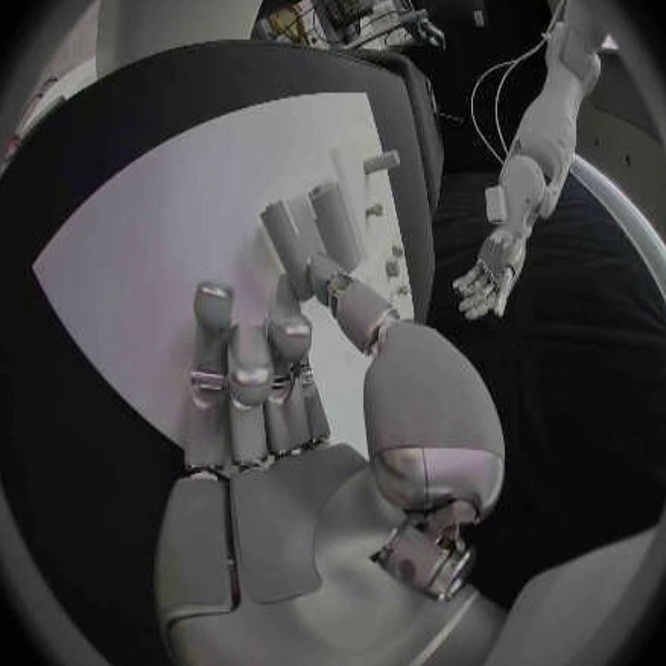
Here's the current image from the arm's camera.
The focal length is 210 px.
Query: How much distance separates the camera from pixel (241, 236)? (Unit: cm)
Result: 11.0 cm
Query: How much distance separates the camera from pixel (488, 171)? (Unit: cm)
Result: 154.0 cm
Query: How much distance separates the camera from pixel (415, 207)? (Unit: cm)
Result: 46.7 cm
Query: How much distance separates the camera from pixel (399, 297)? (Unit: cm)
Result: 33.7 cm
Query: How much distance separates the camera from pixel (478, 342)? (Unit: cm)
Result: 84.0 cm
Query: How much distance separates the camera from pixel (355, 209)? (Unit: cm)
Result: 20.4 cm
